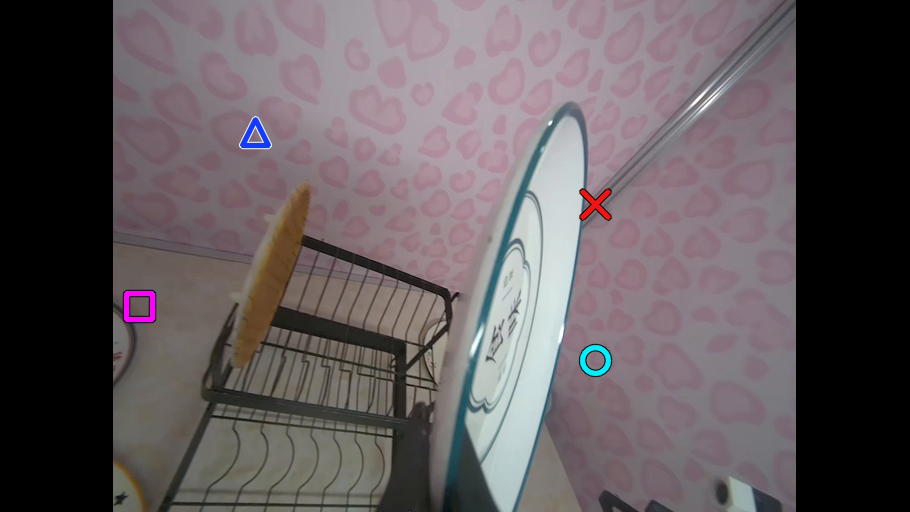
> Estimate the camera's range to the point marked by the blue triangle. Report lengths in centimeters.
roughly 44.9 centimeters
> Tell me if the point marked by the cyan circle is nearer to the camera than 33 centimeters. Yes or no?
no
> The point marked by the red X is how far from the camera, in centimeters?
roughly 78.8 centimeters
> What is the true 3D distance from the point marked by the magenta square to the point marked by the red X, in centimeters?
roughly 96.8 centimeters
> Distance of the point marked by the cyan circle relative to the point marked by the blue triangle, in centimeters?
roughly 86.5 centimeters
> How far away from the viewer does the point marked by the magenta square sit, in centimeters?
roughly 41.8 centimeters
